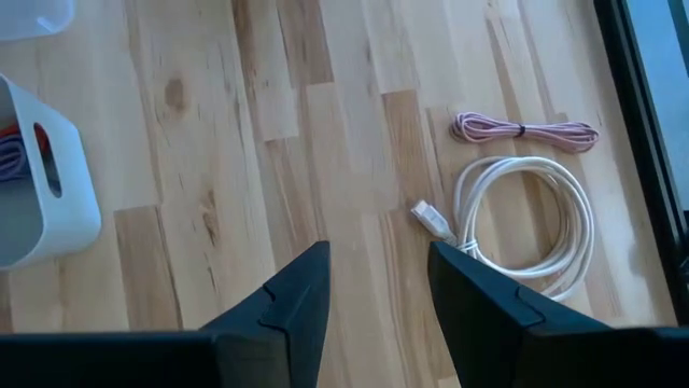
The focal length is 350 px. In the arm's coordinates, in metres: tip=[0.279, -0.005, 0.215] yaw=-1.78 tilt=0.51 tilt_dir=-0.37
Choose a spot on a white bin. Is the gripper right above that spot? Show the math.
White bin: at (48, 220)
Where the gripper would land: (340, 249)
Error right in the image ≈ -0.203 m
Error up in the image ≈ 0.018 m
Image right, in the arm's axes = (cos(yaw), sin(yaw)) = (cos(-1.78), sin(-1.78)) = (-0.208, -0.978)
Image up, in the arm's axes = (-sin(yaw), cos(yaw)) = (0.978, -0.208)
Move = error right × image right + error up × image up = -0.203 × (-0.208, -0.978) + 0.018 × (0.978, -0.208) = (0.060, 0.195) m
Goal = tip + move = (0.279, -0.005) + (0.060, 0.195) = (0.339, 0.190) m
Length of the move = √(0.060² + 0.195²) = 0.204 m
Lined up (within 0.02 m)? 0.204 ≥ 0.02, so no
